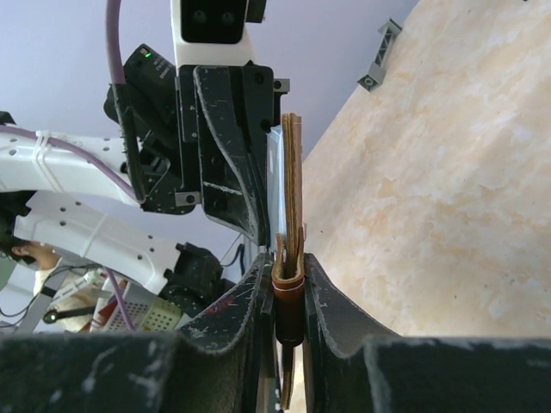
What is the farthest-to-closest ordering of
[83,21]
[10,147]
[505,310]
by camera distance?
[83,21] > [10,147] > [505,310]

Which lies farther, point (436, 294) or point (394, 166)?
point (394, 166)

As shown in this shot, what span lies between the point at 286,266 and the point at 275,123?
0.536ft

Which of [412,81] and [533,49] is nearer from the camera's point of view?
[533,49]

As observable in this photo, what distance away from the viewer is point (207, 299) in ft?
1.76

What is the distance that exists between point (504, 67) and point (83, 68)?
2.262ft

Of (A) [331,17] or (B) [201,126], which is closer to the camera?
(B) [201,126]

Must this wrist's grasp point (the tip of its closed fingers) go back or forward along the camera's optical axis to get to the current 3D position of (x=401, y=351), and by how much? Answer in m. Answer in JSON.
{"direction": "back", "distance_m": 0.117}

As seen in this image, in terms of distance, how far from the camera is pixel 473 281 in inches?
10.62

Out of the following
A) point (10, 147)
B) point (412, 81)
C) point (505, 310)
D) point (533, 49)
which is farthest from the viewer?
point (412, 81)

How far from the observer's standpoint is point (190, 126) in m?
0.25

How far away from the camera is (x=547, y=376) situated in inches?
1.19

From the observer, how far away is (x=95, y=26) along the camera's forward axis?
0.68 metres

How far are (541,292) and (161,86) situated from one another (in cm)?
31.4

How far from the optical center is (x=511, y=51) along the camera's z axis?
35.9 cm

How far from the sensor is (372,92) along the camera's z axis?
0.63m

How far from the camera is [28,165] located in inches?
15.67

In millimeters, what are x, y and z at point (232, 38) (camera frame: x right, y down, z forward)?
(-29, -112, 250)

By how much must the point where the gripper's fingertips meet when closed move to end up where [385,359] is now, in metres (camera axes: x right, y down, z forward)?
(0.004, -0.008, -0.117)

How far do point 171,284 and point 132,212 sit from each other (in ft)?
1.23

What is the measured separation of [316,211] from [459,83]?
270 millimetres

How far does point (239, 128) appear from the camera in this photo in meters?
0.24

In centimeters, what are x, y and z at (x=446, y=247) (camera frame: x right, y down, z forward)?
(14.6, 3.5, 30.9)

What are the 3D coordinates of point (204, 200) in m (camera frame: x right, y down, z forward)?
(-0.048, -0.004, 0.259)

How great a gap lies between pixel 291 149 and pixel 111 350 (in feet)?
0.30

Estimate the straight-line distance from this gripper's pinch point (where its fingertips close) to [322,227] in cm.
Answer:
39.7

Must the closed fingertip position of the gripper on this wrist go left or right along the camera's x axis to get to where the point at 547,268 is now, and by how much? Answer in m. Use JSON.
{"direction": "right", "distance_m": 0.168}
